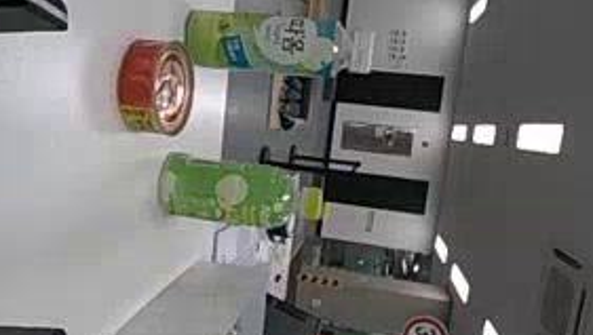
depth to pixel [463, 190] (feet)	25
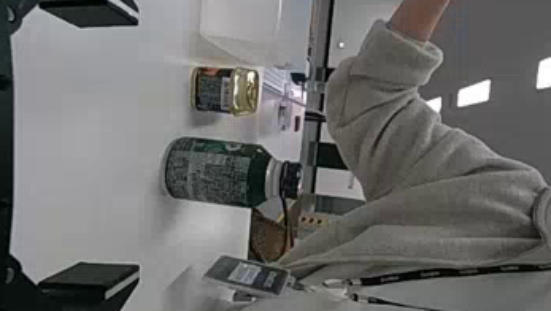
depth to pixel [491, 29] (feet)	13
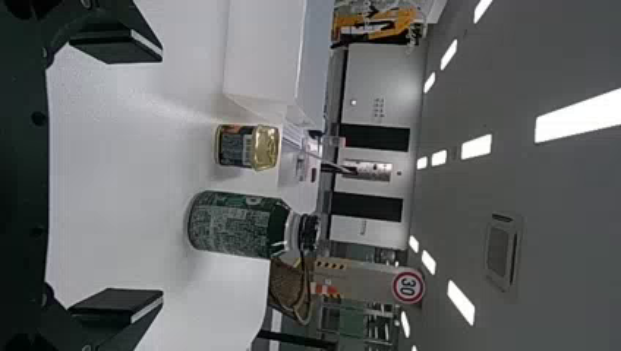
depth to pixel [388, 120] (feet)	29
